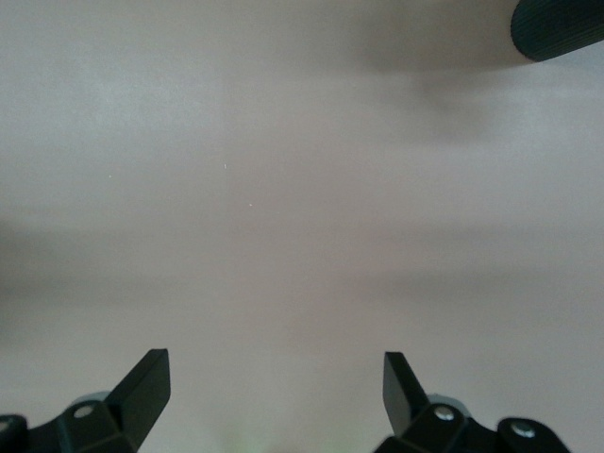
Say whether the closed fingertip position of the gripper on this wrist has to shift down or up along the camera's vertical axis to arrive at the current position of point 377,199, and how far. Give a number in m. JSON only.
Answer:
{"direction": "up", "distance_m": 0.103}

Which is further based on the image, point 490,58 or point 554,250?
point 554,250

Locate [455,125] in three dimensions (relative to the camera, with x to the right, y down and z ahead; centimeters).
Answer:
(22.0, -14.8, 52.9)

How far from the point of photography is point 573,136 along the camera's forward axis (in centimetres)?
53.3

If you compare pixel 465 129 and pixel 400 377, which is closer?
pixel 400 377

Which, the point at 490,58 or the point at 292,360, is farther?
the point at 292,360

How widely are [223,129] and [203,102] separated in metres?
0.047

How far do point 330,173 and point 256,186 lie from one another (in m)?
0.113

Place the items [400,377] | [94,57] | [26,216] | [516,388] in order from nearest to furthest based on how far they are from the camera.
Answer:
[400,377], [94,57], [26,216], [516,388]

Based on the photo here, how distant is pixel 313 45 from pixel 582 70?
1.255ft

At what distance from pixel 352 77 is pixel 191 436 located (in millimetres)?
654

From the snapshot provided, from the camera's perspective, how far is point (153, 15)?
1.625ft

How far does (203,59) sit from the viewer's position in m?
0.508

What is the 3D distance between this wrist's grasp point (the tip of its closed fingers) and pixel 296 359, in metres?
0.473

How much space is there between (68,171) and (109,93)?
13.2 cm

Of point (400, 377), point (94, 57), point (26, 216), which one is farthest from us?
point (26, 216)

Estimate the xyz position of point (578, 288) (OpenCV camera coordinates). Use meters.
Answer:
(0.443, 0.097, 0.584)

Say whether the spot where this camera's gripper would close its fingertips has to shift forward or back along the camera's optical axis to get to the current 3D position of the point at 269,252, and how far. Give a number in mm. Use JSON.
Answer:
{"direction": "forward", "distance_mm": 405}

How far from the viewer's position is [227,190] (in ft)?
1.797

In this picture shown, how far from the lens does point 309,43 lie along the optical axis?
50.4 centimetres

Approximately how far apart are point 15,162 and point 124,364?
1.175 feet

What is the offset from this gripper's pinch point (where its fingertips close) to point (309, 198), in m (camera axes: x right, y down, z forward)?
(0.018, -0.104, 0.388)

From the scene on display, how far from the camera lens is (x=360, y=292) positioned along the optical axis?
58.4cm

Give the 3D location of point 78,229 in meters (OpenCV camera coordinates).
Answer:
(-0.349, 0.003, 0.560)

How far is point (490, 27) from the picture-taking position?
0.499 metres

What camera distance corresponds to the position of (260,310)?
0.590 meters

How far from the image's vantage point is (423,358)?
609mm
